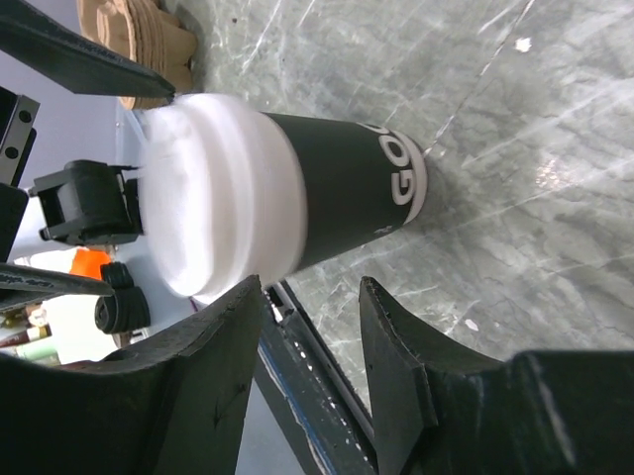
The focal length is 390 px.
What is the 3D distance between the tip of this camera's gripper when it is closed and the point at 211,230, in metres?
0.04

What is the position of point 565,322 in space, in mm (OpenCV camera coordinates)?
(112, 40, 179)

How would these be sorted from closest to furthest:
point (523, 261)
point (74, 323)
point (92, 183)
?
point (523, 261)
point (92, 183)
point (74, 323)

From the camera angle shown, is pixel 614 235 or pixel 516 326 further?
pixel 516 326

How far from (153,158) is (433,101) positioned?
144mm

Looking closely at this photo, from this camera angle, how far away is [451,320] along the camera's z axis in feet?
0.75

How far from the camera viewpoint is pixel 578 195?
6.48 inches

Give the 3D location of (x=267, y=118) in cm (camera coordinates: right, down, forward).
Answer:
(-2.2, -4.6, 15.2)

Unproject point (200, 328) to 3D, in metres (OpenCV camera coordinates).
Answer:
(-0.029, 0.022, 0.092)

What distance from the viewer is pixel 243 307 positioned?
0.373 ft

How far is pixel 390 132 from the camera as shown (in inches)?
8.64

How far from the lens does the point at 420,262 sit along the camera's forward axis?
238 mm

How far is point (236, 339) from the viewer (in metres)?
0.11

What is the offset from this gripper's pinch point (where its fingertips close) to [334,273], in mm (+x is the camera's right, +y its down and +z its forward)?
(13, 11, 155)

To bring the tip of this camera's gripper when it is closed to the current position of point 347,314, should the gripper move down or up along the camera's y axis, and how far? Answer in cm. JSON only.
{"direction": "down", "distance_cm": 4.3}

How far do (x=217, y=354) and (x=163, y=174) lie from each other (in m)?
0.10

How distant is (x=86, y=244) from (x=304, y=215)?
0.36 metres

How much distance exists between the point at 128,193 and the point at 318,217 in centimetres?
36.3

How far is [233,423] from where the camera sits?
0.10 meters

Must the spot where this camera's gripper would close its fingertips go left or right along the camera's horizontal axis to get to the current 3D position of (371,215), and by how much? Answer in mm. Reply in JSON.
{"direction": "right", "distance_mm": 28}

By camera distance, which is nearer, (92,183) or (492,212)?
(492,212)

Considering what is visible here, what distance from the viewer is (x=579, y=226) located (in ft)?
0.55

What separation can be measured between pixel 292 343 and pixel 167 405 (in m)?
0.32

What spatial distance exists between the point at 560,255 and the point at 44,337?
8.951 feet

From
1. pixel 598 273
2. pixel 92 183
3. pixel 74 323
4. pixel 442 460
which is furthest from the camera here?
pixel 74 323

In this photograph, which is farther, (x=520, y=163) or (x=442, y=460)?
(x=520, y=163)

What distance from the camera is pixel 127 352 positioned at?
76 mm
